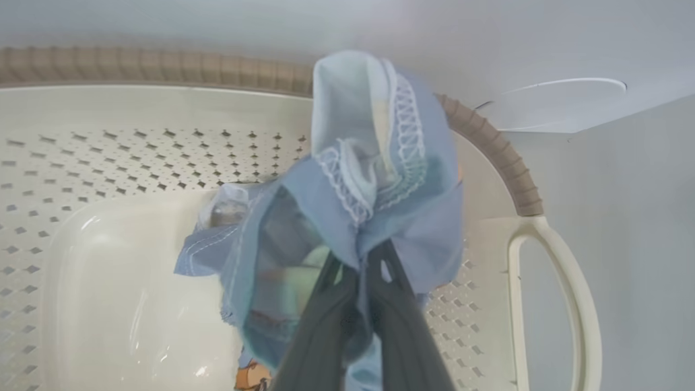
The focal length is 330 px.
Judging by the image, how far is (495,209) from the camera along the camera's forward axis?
0.504 feet

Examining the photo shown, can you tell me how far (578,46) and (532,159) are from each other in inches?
8.73

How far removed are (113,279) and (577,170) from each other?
1.396ft

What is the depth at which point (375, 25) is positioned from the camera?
0.337ft

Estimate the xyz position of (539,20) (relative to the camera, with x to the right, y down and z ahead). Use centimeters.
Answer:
(6.6, -6.0, 10.5)

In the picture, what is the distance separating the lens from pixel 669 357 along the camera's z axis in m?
0.340

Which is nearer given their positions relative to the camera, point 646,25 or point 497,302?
point 646,25

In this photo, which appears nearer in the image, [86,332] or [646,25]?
[646,25]

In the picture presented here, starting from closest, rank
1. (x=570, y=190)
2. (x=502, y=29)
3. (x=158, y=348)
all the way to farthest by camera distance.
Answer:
1. (x=502, y=29)
2. (x=158, y=348)
3. (x=570, y=190)

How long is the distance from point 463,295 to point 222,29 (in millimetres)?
166

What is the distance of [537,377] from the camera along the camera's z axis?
0.967 ft

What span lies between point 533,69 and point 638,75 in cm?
7.0

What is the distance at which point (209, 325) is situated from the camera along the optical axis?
0.780 feet

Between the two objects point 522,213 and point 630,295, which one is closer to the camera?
point 522,213

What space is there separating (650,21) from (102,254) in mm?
315

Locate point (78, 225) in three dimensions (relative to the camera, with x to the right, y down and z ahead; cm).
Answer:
(-16.8, 1.9, 21.5)

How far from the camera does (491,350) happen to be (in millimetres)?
166

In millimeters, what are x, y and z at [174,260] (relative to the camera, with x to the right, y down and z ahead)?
(-119, 45, 239)

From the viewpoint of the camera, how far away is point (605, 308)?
326 millimetres

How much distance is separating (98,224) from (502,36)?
254mm

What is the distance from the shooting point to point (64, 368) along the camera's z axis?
0.214 metres

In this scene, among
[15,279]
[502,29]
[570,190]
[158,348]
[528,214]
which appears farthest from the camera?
[570,190]

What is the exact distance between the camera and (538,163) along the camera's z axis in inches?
12.79
